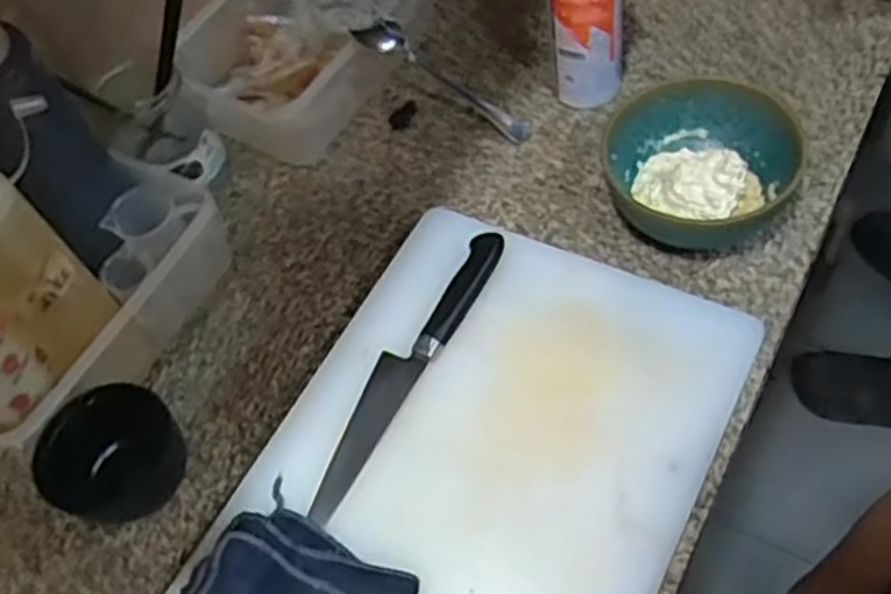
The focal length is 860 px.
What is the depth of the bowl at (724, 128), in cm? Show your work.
Edge pixels: (603, 166), (804, 166)
Physical span ~ 16.6 cm
Span in pixels = 804 - 603 = 201 px
Depth = focal length * physical span / span in pixels = 860 * 16.6 / 201 = 71.0 cm
